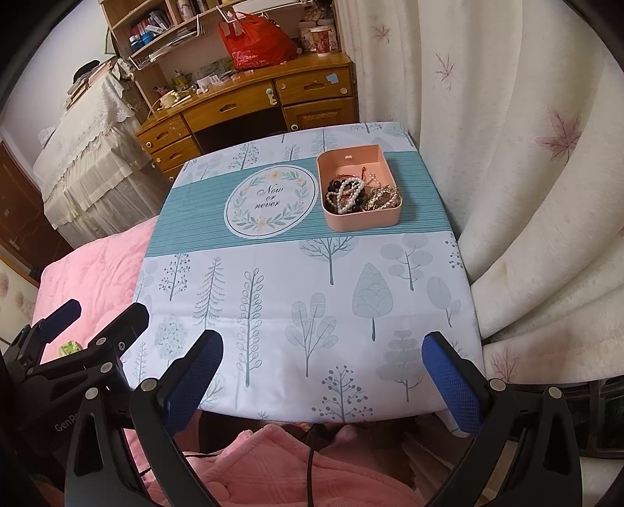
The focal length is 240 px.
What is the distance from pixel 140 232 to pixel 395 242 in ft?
3.058

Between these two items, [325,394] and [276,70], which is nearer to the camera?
[325,394]

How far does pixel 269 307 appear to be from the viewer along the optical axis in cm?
40.1

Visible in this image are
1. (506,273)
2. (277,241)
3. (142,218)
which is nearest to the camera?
(506,273)

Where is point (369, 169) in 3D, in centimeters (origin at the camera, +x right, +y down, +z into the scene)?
(11.7, -22.4, 52.5)

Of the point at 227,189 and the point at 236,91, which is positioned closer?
the point at 227,189

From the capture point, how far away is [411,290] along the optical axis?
379mm

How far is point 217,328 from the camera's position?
393 millimetres

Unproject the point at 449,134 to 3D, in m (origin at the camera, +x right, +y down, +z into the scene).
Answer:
(0.262, -0.264, 0.377)

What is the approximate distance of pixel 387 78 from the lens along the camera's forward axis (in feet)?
2.095

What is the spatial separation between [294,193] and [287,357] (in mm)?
351

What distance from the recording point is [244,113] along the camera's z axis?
1.198m

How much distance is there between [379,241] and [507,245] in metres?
0.235

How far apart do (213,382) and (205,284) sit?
19.7 cm

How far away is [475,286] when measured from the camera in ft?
1.139

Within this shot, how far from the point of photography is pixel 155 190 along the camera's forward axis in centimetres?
152.7

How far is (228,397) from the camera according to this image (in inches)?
13.11
